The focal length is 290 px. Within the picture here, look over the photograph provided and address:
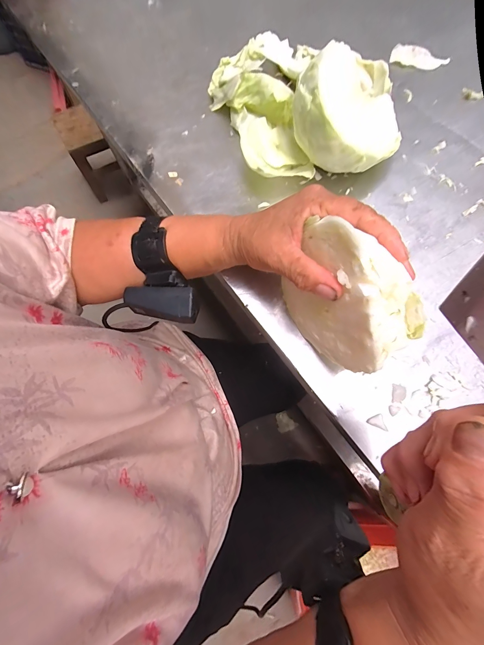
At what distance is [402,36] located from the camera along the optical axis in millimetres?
448

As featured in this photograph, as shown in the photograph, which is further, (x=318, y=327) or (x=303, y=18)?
(x=303, y=18)

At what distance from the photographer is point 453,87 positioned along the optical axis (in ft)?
1.337

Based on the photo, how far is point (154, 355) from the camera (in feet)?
1.168

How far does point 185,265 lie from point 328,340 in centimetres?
15.1

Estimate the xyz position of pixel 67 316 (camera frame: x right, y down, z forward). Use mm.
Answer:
(-174, -6, 293)

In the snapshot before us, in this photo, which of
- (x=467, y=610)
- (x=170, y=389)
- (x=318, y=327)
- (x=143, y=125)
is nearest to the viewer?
(x=467, y=610)

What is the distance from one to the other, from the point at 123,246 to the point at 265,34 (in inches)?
14.44

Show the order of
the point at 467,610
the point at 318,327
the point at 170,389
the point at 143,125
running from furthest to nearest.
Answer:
the point at 143,125 > the point at 170,389 > the point at 318,327 > the point at 467,610

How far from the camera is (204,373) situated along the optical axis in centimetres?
48.6

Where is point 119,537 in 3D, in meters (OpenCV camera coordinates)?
(-0.085, 0.148, 0.202)

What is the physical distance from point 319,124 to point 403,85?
23.8cm

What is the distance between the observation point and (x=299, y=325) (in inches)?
11.39

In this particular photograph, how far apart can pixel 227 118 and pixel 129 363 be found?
33.2 centimetres

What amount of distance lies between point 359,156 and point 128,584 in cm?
41.3

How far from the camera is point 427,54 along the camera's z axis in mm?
424

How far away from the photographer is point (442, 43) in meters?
0.436

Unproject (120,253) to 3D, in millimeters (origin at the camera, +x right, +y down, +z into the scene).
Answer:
(-116, -65, 279)

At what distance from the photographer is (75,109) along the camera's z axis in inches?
41.02

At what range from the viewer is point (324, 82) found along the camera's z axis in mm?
281

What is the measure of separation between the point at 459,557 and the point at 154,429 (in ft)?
0.824

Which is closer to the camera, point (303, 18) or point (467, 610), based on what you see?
point (467, 610)

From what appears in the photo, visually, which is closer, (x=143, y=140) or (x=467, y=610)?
(x=467, y=610)
